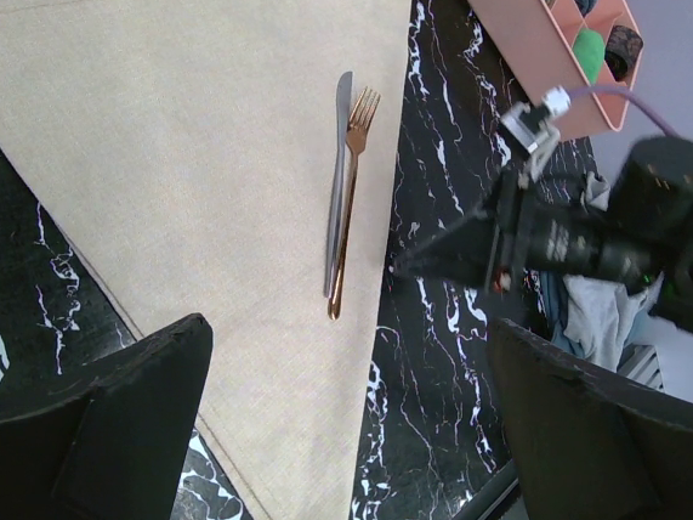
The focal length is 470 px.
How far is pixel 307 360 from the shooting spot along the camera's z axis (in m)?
0.381

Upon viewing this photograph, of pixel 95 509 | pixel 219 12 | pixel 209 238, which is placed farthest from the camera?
pixel 219 12

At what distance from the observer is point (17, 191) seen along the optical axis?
278 millimetres

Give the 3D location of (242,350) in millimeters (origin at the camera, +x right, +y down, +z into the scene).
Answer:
(-77, 66, 348)

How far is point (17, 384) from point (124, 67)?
210 mm

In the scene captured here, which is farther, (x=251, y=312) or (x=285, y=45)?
(x=285, y=45)

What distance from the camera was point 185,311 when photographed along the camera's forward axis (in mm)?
326

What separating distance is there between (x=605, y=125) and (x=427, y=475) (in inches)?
19.58

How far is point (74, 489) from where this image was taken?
0.248 feet

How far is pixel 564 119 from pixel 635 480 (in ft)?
2.192

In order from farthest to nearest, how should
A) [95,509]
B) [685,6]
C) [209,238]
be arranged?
[685,6] → [209,238] → [95,509]

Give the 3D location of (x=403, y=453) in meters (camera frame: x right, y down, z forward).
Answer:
(0.053, 0.180, 0.434)

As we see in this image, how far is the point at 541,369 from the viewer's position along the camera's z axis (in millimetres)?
105

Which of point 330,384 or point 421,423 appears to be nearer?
point 330,384

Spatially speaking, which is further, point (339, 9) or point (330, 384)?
point (339, 9)

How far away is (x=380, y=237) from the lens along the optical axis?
1.449 feet

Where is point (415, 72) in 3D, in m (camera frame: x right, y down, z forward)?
(0.075, -0.202, 0.510)

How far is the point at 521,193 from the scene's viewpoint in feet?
1.189

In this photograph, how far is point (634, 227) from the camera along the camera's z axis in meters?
0.345

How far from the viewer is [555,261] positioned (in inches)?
14.58

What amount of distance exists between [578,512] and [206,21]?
390mm

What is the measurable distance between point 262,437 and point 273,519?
0.061 m

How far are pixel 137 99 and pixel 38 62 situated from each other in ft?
0.189
